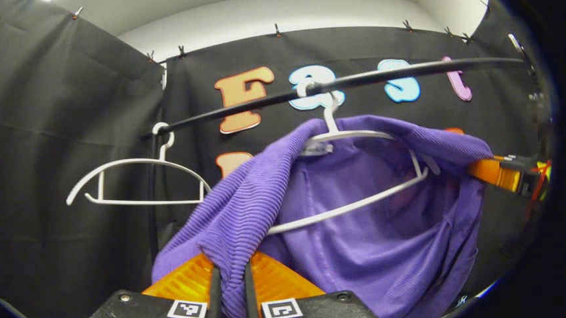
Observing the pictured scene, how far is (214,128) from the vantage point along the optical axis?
0.850 meters

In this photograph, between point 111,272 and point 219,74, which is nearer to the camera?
point 111,272

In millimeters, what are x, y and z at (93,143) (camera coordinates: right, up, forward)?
(-658, 52, 520)

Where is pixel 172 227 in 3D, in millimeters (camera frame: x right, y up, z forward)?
(-473, -364, 806)

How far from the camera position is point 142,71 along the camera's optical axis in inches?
32.37

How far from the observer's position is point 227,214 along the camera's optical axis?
0.516 ft

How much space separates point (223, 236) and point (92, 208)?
0.666m

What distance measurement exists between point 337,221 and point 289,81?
0.793 meters

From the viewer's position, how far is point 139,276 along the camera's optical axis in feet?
1.841

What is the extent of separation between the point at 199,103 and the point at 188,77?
0.215 metres

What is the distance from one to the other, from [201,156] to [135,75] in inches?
22.97

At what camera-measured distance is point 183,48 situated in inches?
38.89

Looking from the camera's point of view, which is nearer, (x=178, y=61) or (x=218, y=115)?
(x=218, y=115)

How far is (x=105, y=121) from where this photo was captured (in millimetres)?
581

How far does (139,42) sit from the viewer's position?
150.8 cm

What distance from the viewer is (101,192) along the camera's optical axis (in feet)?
0.766

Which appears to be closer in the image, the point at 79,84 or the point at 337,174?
the point at 337,174
